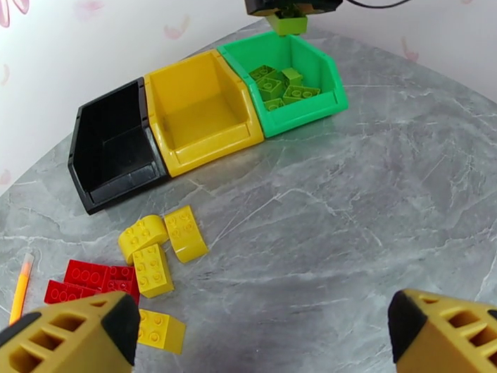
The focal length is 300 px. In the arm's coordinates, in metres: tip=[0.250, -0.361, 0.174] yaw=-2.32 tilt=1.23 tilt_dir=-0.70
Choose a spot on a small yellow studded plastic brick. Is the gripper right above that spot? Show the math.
Small yellow studded plastic brick: pixel (160, 331)
Going straight down, the gripper lands at: (291, 355)
Offset right in the picture: about -0.104 m
Offset up in the picture: about 0.012 m
Picture right, in the arm's axes = (cos(yaw), sin(yaw)) = (cos(-2.32), sin(-2.32)) = (-0.681, -0.732)
Picture up, in the arm's axes = (-sin(yaw), cos(yaw)) = (0.732, -0.681)
Move = offset right * picture right + offset up * picture up = -0.104 * (-0.681, -0.732) + 0.012 * (0.732, -0.681) = (0.080, 0.068) m
Goal = tip + move = (0.250, -0.361) + (0.080, 0.068) = (0.330, -0.293) m
Length of the move = sqrt(0.080^2 + 0.068^2) = 0.105 m
Lined up (within 0.02 m)? 0.105 >= 0.02, so no
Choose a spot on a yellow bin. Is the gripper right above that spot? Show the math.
Yellow bin: pixel (201, 113)
Going straight down, the gripper lands at: (291, 355)
Offset right in the picture: about -0.121 m
Offset up in the picture: about 0.338 m
Picture right, in the arm's axes = (cos(yaw), sin(yaw)) = (cos(-2.32), sin(-2.32)) = (-0.681, -0.732)
Picture up, in the arm's axes = (-sin(yaw), cos(yaw)) = (0.732, -0.681)
Move = offset right * picture right + offset up * picture up = -0.121 * (-0.681, -0.732) + 0.338 * (0.732, -0.681) = (0.330, -0.142) m
Goal = tip + move = (0.250, -0.361) + (0.330, -0.142) = (0.580, -0.503) m
Length of the move = sqrt(0.330^2 + (-0.142)^2) = 0.359 m
Lined up (within 0.02 m)? 0.359 >= 0.02, so no
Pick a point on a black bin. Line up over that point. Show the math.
Black bin: pixel (115, 162)
Going straight down, the gripper lands at: (291, 355)
Offset right in the picture: about -0.248 m
Offset up in the picture: about 0.252 m
Picture right, in the arm's axes = (cos(yaw), sin(yaw)) = (cos(-2.32), sin(-2.32)) = (-0.681, -0.732)
Picture up, in the arm's axes = (-sin(yaw), cos(yaw)) = (0.732, -0.681)
Move = offset right * picture right + offset up * picture up = -0.248 * (-0.681, -0.732) + 0.252 * (0.732, -0.681) = (0.353, 0.010) m
Goal = tip + move = (0.250, -0.361) + (0.353, 0.010) = (0.603, -0.351) m
Length of the move = sqrt(0.353^2 + 0.010^2) = 0.353 m
Already lined up (within 0.02 m)? 0.353 >= 0.02, so no
